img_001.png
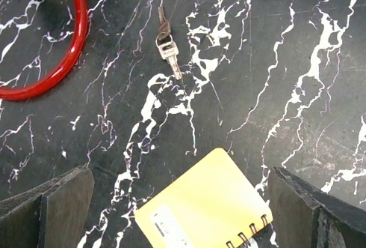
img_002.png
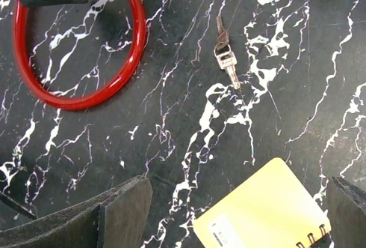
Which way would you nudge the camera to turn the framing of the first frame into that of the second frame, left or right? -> left
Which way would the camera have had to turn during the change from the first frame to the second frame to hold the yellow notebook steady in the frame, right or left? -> right
